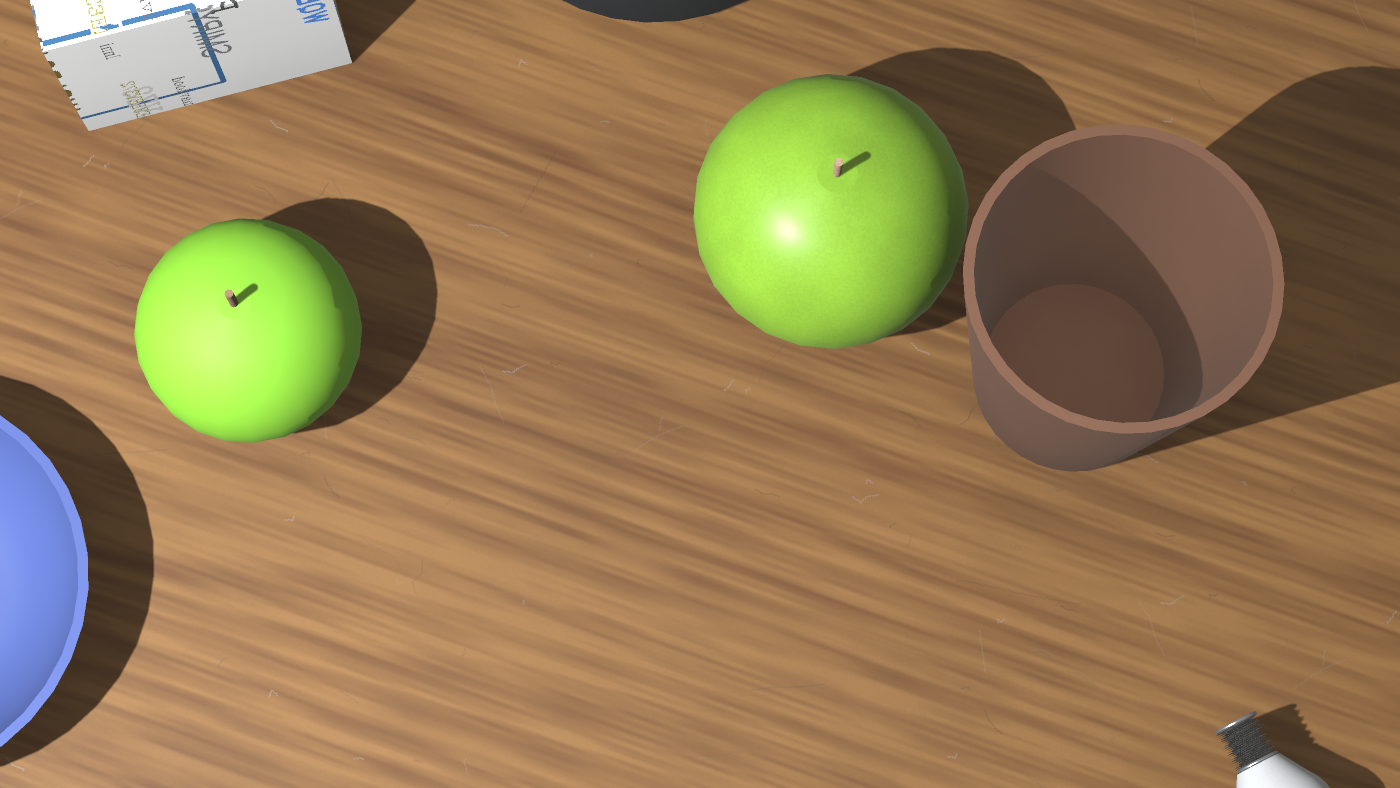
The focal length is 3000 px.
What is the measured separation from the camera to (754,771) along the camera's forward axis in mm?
891

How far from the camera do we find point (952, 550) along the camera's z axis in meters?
0.907

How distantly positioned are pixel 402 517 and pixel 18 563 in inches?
4.53

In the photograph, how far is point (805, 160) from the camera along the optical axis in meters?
0.858

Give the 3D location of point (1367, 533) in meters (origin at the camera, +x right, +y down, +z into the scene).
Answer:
(0.202, 0.042, 0.909)

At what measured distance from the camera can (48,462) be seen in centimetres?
87.8

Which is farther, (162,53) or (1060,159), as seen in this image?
(162,53)

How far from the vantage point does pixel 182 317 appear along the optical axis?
86.2 cm

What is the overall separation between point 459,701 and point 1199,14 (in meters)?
0.317

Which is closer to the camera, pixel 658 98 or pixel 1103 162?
pixel 1103 162

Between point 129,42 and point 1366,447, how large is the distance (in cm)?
39.1

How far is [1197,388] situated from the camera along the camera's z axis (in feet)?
2.839

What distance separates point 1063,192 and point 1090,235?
3.6cm

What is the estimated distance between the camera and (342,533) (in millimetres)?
907

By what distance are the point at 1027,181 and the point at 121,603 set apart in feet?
0.982

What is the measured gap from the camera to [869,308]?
34.12 inches

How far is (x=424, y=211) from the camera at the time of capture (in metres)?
0.931

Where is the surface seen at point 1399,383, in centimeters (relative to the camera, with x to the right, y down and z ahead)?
(21.5, -0.3, 92.1)

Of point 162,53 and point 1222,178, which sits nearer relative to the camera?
point 1222,178

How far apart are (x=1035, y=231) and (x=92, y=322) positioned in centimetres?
29.0

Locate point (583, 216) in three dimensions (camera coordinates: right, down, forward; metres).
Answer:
(-0.036, -0.055, 0.931)
